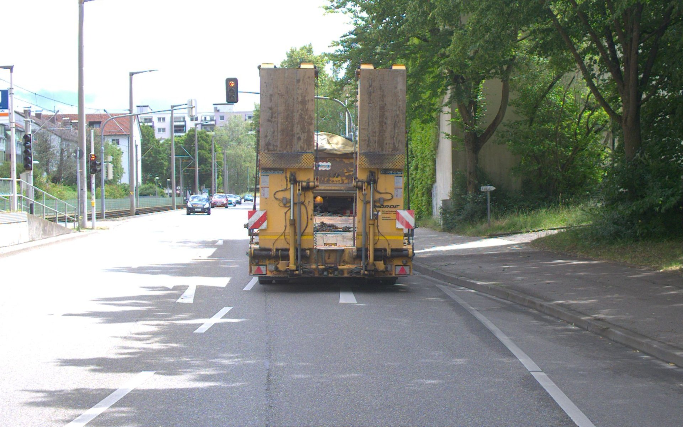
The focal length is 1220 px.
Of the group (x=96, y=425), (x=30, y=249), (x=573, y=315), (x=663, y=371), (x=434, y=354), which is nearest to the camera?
(x=96, y=425)

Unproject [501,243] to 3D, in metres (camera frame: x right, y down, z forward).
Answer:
(4.31, 0.90, 32.37)

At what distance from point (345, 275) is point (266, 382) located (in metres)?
8.36

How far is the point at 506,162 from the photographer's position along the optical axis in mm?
41593

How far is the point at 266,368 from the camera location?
35.8 feet

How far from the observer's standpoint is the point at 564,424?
27.3 feet

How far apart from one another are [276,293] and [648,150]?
37.0ft

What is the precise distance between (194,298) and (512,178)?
25.0 m

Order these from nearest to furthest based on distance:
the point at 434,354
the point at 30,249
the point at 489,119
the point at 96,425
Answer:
the point at 96,425
the point at 434,354
the point at 30,249
the point at 489,119

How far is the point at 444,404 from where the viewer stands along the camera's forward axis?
29.9ft

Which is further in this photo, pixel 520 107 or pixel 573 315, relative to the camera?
pixel 520 107

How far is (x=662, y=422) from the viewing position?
27.7ft

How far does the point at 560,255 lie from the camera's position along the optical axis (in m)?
26.5

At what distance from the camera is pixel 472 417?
860cm

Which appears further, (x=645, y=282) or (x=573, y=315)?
(x=645, y=282)

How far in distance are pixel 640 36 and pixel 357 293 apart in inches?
437

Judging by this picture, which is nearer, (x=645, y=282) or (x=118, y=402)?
(x=118, y=402)

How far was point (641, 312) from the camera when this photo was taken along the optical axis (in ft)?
48.5

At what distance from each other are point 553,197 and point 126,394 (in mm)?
31162

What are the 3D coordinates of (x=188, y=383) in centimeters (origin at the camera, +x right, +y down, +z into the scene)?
(-125, 143, 1005)

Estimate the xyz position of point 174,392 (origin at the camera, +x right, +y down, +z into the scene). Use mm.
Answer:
(-1295, 1431, 9587)

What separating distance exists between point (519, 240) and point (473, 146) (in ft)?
29.5

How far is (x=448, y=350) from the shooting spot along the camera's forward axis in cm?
1230
